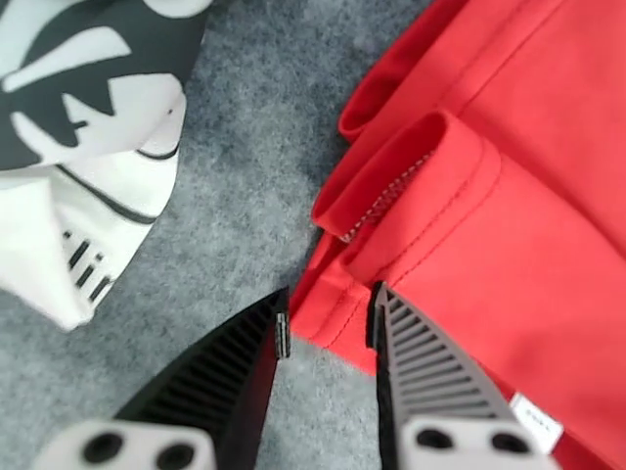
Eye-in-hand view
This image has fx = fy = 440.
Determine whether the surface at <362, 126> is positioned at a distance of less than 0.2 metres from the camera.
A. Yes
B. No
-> A
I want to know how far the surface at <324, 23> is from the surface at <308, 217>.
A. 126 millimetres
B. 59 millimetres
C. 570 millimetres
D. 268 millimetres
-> B
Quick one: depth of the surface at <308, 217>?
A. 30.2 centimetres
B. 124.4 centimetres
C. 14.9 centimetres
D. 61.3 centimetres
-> C
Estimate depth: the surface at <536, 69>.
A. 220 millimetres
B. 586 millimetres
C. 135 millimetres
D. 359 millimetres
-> C
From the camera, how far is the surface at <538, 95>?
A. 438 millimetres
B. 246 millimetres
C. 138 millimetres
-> C
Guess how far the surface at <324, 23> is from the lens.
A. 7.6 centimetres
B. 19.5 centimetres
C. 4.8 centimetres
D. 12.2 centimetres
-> D
